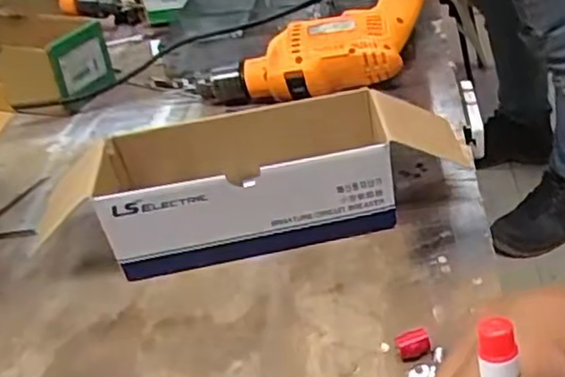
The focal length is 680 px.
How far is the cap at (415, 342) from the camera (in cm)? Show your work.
Edge pixels: (397, 350), (430, 337)
Actual size: about 2.3 cm
Size in the image = sqrt((430 - 397)^2 + (350 - 337)^2) = 35 px
Distance from the camera = focal length * actual size / size in the image = 680 * 2.3 / 35 = 44.7 cm
